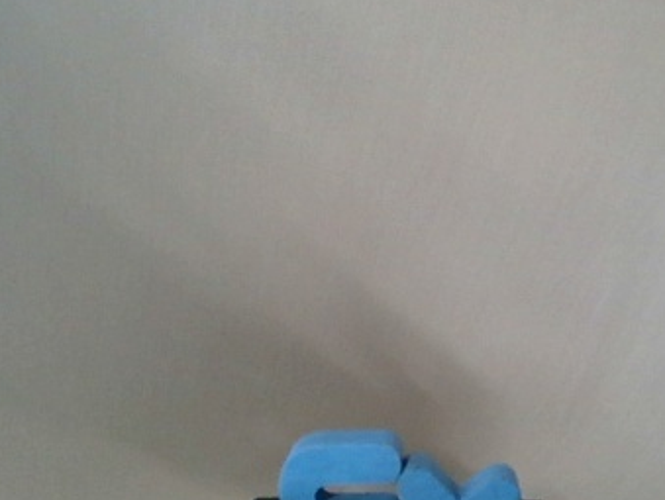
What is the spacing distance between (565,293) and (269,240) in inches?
2.78

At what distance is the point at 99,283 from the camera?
188 mm

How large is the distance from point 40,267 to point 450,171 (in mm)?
99

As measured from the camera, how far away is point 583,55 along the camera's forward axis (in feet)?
0.552

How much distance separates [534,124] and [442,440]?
0.078 metres

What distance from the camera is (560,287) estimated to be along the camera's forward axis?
17.4 cm

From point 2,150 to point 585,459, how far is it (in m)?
0.155

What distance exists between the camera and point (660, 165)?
168 mm

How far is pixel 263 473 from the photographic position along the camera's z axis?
0.187 m

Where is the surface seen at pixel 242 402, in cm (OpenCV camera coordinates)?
(-2.1, 3.7, 18.6)

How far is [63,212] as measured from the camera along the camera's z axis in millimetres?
187

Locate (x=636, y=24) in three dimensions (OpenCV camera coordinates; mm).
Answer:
(69, -51, 166)

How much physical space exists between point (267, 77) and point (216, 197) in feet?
0.098

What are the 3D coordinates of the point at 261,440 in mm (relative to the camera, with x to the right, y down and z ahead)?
(-17, 46, 187)

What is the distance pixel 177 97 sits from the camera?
0.595 feet

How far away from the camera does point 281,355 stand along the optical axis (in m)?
0.184

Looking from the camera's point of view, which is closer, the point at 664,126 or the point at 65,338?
the point at 664,126

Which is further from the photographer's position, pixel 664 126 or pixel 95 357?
pixel 95 357

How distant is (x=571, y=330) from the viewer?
0.174m
